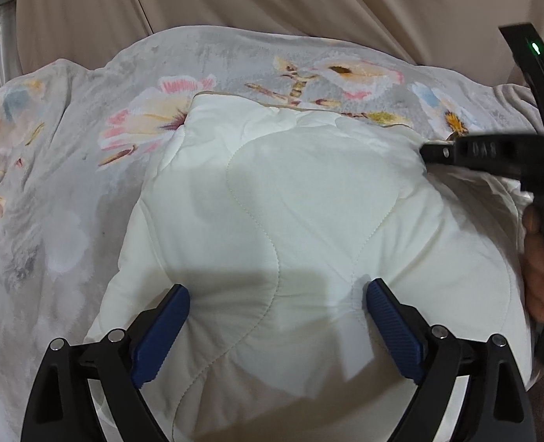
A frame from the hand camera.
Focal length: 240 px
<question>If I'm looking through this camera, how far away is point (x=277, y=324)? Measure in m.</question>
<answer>0.102 meters from the camera.</answer>
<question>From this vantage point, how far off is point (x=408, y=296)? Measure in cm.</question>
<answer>It's 10.7 centimeters away.</answer>
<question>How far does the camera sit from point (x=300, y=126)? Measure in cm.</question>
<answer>I'd say 16.6 centimeters.</answer>
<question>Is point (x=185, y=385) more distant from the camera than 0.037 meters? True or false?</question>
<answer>true</answer>
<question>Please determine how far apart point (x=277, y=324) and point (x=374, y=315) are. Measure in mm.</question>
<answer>I get 45 millimeters.</answer>
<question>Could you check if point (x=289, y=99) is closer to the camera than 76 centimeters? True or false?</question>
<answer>true</answer>
